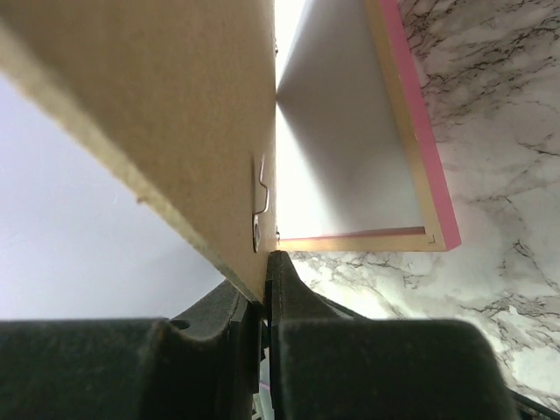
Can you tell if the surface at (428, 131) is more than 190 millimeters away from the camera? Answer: yes
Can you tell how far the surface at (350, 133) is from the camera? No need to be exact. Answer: 357 millimeters
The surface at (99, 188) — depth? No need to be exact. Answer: 711 millimeters
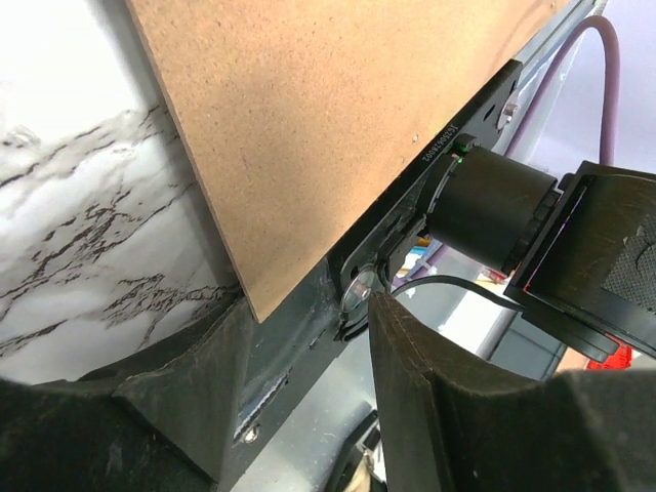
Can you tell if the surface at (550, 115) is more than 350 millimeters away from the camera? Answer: yes
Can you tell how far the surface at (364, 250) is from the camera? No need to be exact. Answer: 206 millimeters
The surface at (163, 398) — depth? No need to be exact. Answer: 66 millimeters
